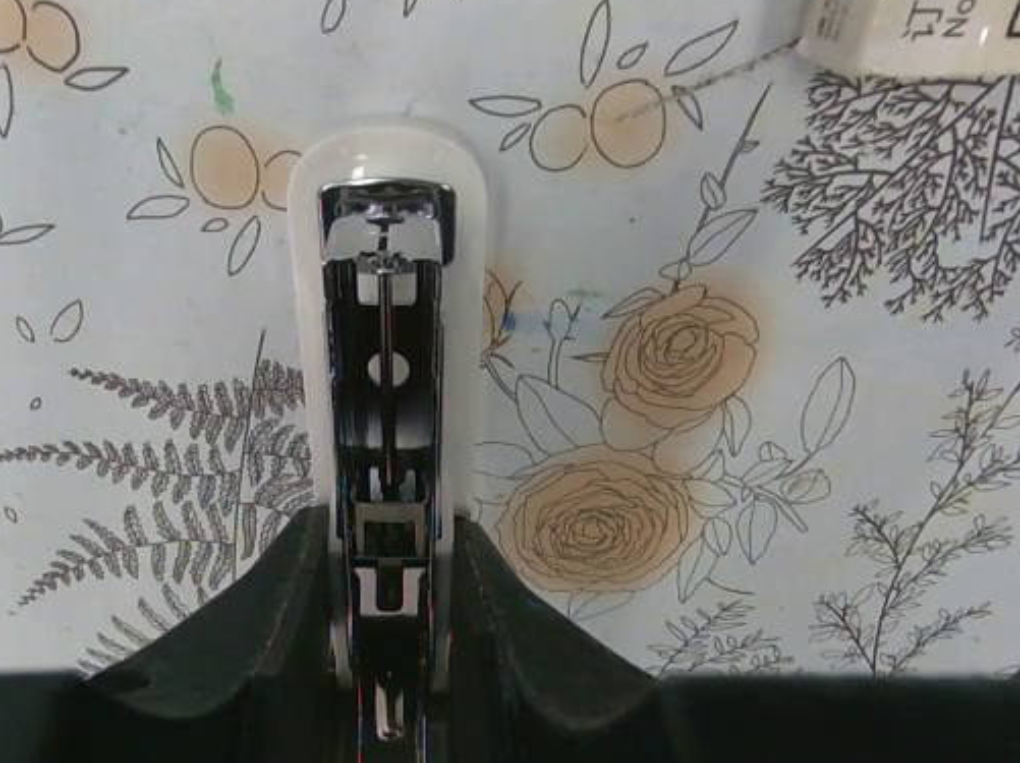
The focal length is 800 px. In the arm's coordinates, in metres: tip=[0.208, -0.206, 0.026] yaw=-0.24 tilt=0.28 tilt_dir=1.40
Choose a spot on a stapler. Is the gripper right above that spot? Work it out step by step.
Stapler: pixel (379, 731)
Going straight down, the gripper lands at: (394, 531)
Offset right in the picture ≈ -0.002 m
Offset up in the picture ≈ -0.018 m
Picture right, in the arm's axes = (cos(yaw), sin(yaw)) = (cos(-0.24), sin(-0.24)) = (0.971, -0.238)
Picture up, in the arm's axes = (-sin(yaw), cos(yaw)) = (0.238, 0.971)
Move = offset right × picture right + offset up × picture up = -0.002 × (0.971, -0.238) + (-0.018) × (0.238, 0.971) = (-0.006, -0.017) m
New position = tip + move = (0.208, -0.206) + (-0.006, -0.017) = (0.202, -0.223) m
Length of the move = √((-0.006)² + (-0.017)²) = 0.018 m
Lined up (within 0.02 m)? 0.018 < 0.02, so yes
